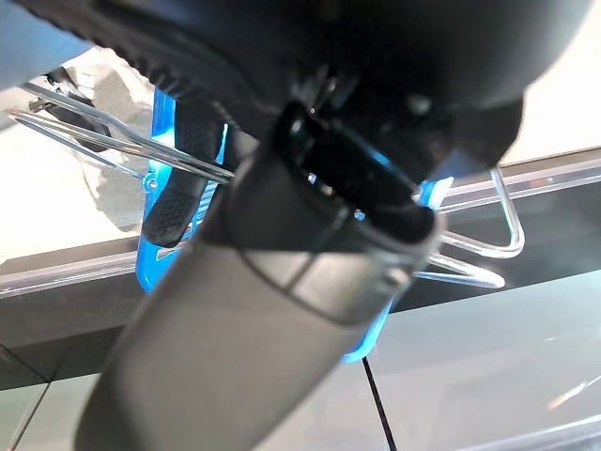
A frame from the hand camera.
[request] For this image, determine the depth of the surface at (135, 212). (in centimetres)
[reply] Around 60.0 centimetres.
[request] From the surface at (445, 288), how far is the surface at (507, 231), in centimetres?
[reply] Around 19.1 centimetres.
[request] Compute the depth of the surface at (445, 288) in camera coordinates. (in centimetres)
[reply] Around 71.6 centimetres.
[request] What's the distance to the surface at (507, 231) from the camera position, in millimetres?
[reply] Around 622 millimetres.
